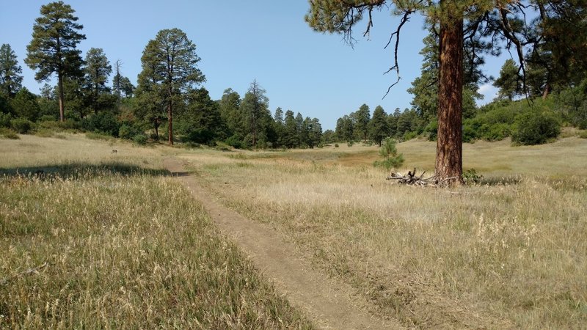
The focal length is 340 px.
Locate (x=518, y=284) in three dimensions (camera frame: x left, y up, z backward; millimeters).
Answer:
(-2725, -1445, -4094)

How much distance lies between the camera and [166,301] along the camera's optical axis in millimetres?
3738

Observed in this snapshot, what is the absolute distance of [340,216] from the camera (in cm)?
736

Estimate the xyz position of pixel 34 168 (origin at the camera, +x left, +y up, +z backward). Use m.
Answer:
(10.96, -0.14, -14.32)

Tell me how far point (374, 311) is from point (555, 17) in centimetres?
1170

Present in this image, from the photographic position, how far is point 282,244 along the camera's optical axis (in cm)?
610

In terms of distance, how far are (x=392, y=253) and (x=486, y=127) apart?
47024mm

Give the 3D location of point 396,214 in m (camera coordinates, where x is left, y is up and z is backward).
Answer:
(-2.26, -1.09, -7.40)

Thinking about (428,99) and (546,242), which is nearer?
(546,242)

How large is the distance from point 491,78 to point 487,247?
455 inches

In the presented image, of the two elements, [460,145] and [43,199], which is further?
[460,145]

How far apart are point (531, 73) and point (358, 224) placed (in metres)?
10.7

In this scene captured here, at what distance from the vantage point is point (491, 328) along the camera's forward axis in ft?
11.1

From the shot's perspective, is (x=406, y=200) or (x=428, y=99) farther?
(x=428, y=99)

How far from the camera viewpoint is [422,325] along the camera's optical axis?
3559 mm

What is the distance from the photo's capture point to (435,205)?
8.09 metres

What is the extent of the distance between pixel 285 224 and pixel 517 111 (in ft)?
167

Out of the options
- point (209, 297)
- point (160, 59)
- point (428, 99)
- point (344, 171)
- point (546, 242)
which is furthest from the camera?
point (428, 99)

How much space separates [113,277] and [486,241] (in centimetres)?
540

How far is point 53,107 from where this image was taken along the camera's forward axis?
192 feet

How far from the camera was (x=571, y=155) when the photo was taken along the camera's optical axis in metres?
24.5

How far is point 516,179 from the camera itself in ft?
40.9

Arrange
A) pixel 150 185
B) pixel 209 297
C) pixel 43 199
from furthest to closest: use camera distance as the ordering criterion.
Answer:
pixel 150 185, pixel 43 199, pixel 209 297
